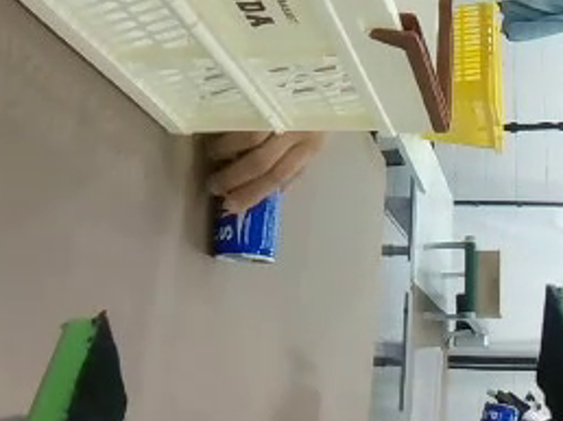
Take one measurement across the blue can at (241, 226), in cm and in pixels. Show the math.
Physical span ~ 5.1 cm
Endpoints: (214, 226), (276, 226)
Apparent span = 276 - 214 = 62 px
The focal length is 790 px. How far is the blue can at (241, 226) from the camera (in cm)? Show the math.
Depth = focal length * physical span / apparent span = 790 * 5.1 / 62 = 65.0 cm
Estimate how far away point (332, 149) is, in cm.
102.7
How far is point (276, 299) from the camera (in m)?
0.81
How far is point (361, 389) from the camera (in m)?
1.17
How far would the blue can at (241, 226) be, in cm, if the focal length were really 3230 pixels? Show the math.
Depth = focal length * physical span / apparent span = 3230 * 5.1 / 62 = 265.7 cm
